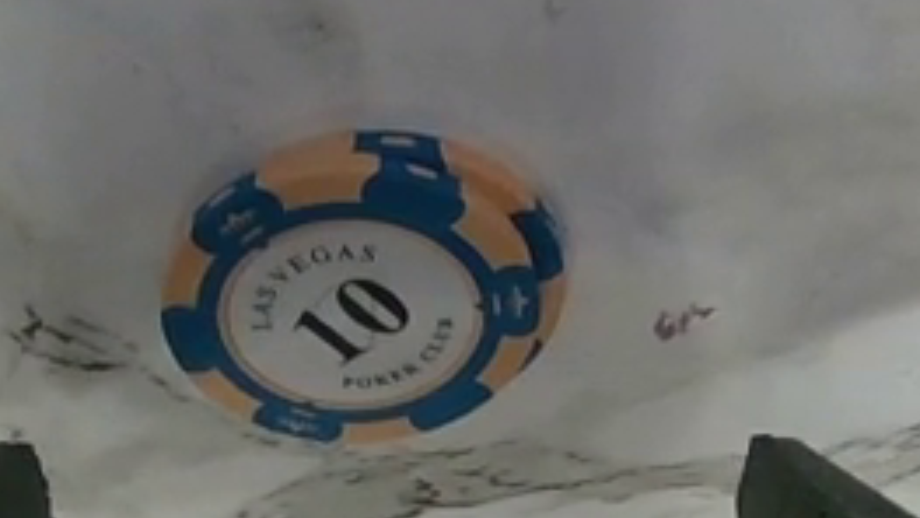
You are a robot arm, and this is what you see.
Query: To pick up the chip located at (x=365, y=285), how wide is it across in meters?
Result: 0.043
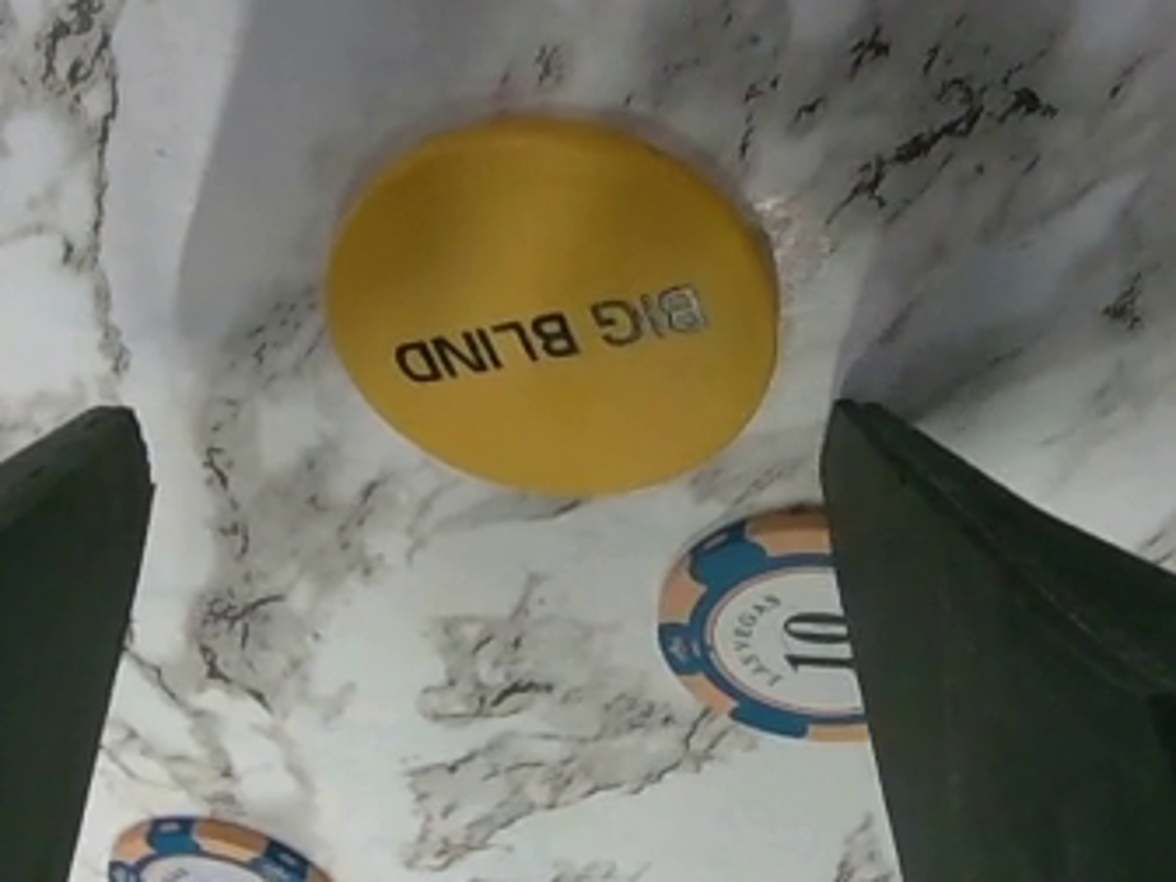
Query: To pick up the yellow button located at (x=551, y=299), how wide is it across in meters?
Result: 0.047
